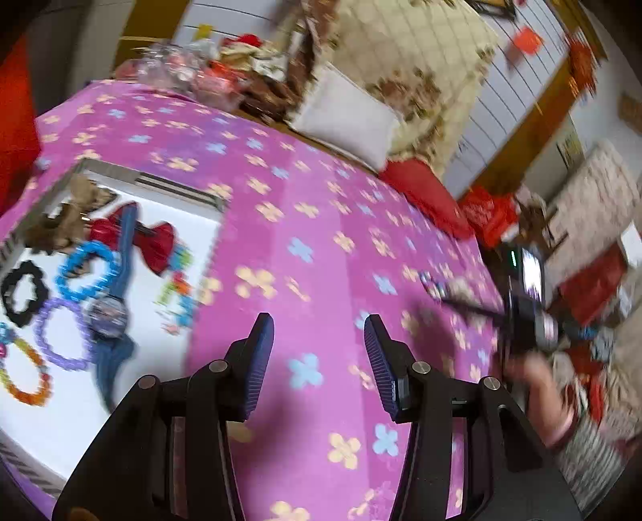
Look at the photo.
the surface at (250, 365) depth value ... 8 centimetres
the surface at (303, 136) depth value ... 80 centimetres
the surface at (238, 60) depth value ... 66 centimetres
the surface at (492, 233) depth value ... 109 centimetres
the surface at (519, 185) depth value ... 109 centimetres
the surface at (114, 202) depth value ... 22 centimetres
